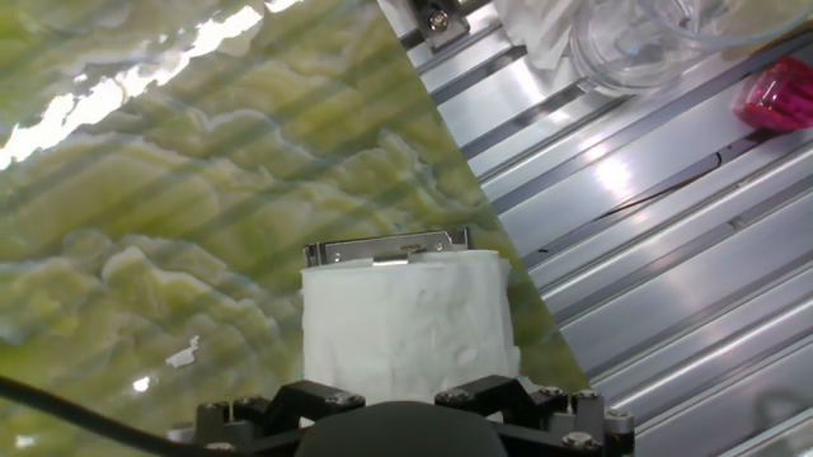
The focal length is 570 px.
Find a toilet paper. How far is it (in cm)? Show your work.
Location: (408, 329)
Opposite edges: (304, 339), (509, 320)
Span in the image = √((509 - 304)² + (339 - 320)²) = 206 px
Physical span ≈ 9.6 cm
Depth = focal length · physical span / span in the image = 570 · 9.6 / 206 = 26.6 cm
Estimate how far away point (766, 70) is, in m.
0.348
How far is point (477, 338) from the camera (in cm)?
25.4
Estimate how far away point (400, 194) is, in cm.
36.3
